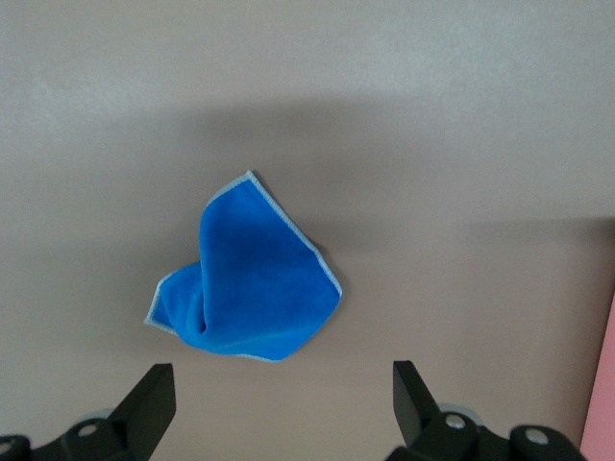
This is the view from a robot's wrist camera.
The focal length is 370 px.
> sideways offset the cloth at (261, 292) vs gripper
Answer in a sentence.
The lateral offset of the cloth at (261, 292) from the gripper fingertips is 30 millimeters left.
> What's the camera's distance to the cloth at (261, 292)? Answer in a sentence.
The cloth at (261, 292) appears at a camera distance of 330 millimeters.
